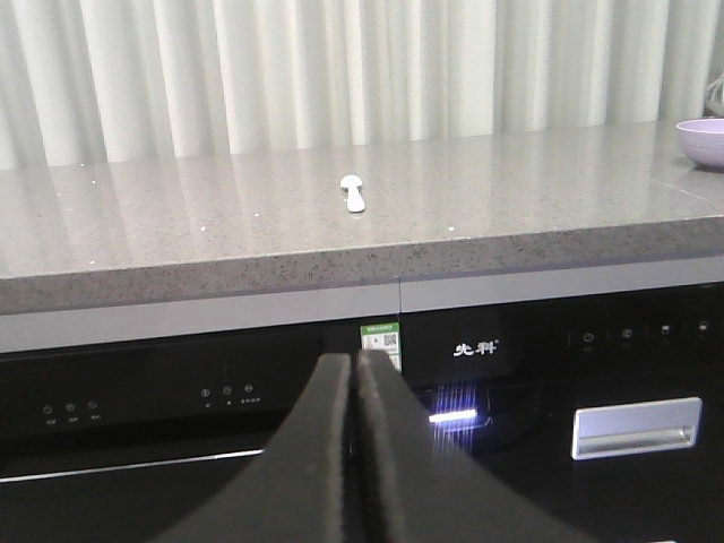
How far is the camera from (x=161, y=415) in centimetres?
65.2

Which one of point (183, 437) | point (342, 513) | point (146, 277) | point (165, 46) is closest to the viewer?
point (342, 513)

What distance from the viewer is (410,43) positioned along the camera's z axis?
45.31 inches

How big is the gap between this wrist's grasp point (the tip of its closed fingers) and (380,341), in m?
0.533

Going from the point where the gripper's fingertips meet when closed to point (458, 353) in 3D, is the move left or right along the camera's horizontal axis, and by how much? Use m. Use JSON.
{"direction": "right", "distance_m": 0.130}

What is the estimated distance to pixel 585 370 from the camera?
2.233 ft

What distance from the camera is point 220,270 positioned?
23.33 inches

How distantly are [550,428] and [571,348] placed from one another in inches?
4.42

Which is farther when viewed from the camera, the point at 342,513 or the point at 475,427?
the point at 475,427

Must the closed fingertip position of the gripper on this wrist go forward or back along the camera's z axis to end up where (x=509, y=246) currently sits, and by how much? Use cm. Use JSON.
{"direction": "forward", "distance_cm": 48.5}

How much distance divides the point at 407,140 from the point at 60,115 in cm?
72.7

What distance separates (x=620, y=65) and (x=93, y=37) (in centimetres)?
110.1

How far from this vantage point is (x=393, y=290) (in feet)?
2.043

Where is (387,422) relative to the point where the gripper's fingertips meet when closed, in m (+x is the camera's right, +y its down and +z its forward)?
(0.006, -0.003, -0.034)

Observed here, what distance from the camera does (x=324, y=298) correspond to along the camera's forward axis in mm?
620

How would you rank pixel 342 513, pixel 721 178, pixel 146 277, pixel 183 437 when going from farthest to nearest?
1. pixel 721 178
2. pixel 183 437
3. pixel 146 277
4. pixel 342 513

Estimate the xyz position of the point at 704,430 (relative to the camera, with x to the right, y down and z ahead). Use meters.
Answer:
(0.459, 0.235, 0.725)

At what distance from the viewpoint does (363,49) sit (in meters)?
1.140

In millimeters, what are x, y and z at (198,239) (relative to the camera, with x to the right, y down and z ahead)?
(-175, -10, 653)

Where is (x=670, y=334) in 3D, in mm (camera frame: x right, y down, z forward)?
(384, 103, 673)

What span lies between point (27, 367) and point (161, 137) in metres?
0.720

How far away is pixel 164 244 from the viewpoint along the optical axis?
0.644 meters

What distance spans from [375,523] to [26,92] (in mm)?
1316

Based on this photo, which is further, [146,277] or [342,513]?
[146,277]

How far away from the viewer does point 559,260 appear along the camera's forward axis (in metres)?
0.615

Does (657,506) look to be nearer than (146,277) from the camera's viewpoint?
No

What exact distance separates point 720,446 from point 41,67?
1.329 metres
